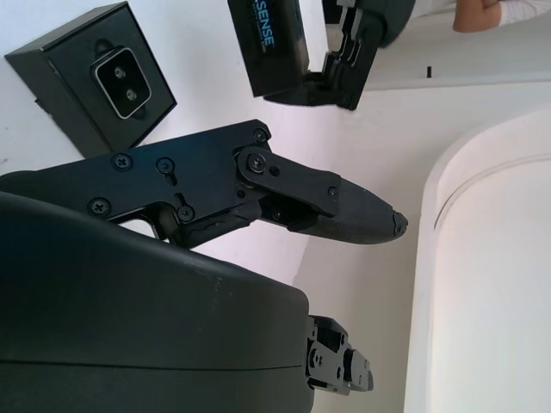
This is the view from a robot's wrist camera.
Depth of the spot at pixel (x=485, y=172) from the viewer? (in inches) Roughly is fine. 33
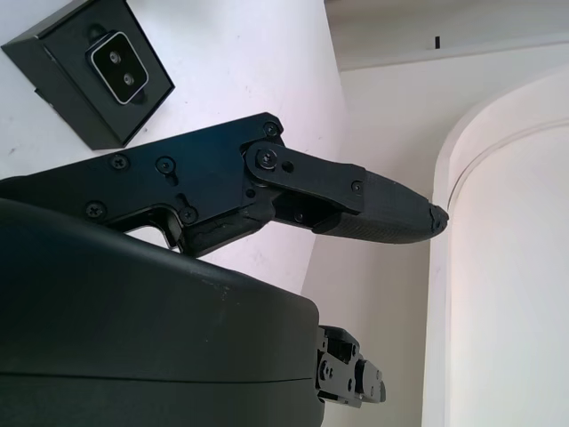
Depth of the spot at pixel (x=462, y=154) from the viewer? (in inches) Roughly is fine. 31
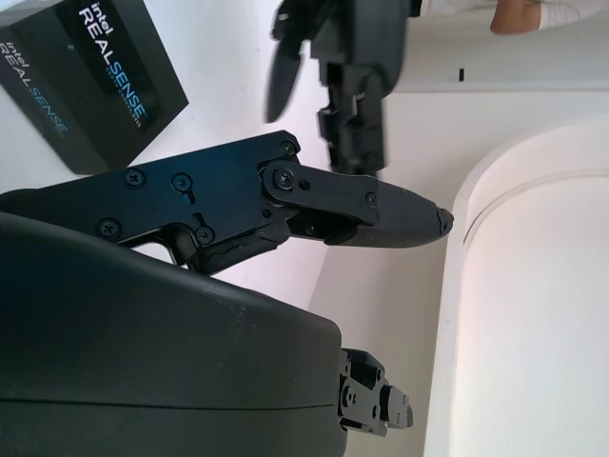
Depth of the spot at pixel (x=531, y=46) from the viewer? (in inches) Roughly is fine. 53
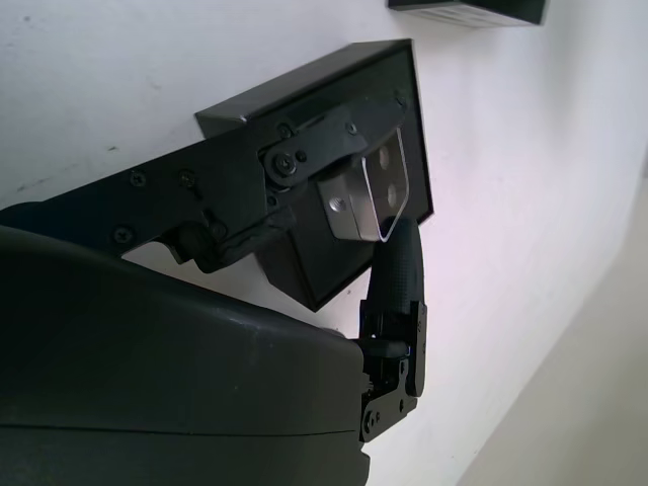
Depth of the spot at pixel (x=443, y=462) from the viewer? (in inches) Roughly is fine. 18
